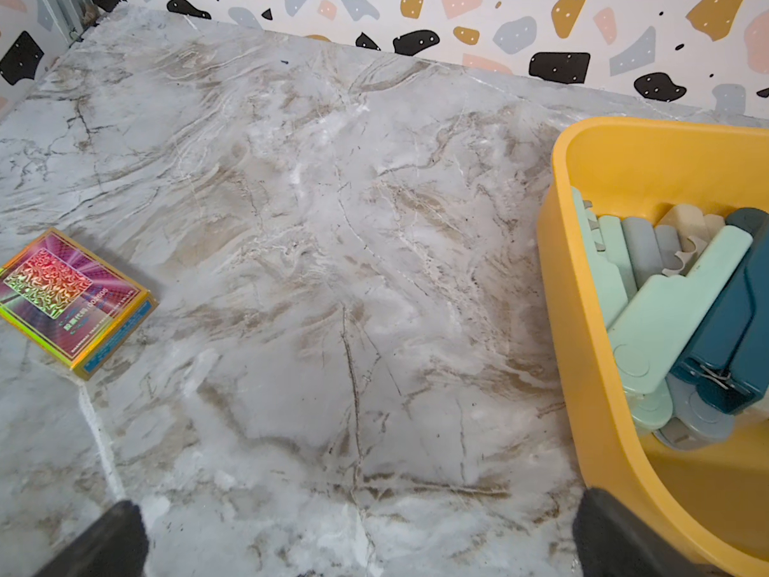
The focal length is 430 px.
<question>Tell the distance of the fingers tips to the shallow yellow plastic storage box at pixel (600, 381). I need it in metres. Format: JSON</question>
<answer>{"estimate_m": 0.143}</answer>
